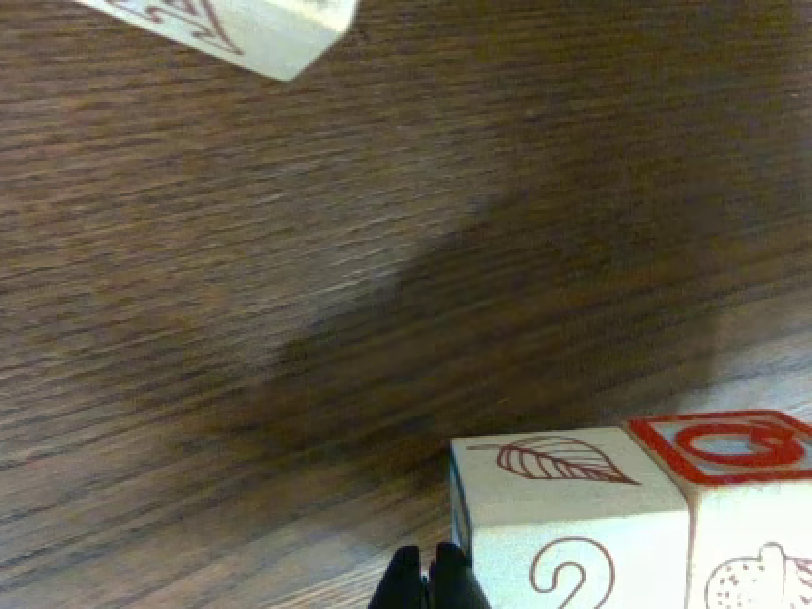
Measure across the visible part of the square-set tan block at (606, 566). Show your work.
Actual size ≈ 3.0 cm
Edge pixels: (472, 566), (685, 566)
Apparent size = 685 − 472 = 213 px
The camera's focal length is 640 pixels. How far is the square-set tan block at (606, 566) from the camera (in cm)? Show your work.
Depth = focal length × actual size ÷ apparent size = 640 × 3.0 ÷ 213 = 9.0 cm
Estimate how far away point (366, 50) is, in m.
0.095
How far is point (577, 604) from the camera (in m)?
0.088
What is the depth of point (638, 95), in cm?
11.7
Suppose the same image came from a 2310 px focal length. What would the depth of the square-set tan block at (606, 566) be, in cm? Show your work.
Depth = focal length × actual size ÷ apparent size = 2310 × 3.0 ÷ 213 = 32.5 cm
